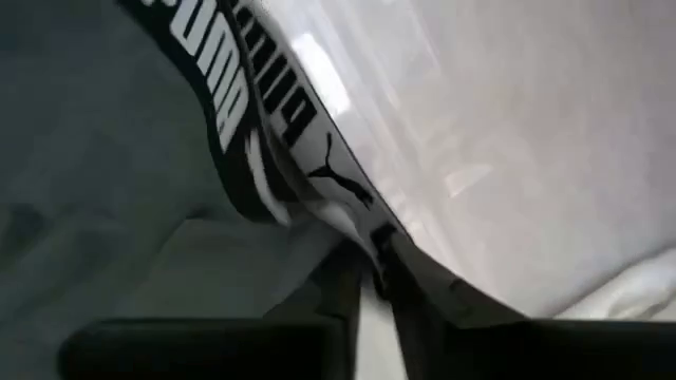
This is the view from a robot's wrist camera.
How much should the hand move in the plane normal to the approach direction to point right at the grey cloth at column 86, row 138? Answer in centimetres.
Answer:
Go 13.0 centimeters left and 2.3 centimeters up.
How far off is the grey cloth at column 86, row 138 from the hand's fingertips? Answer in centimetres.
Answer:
14.5 centimeters from the fingertips.
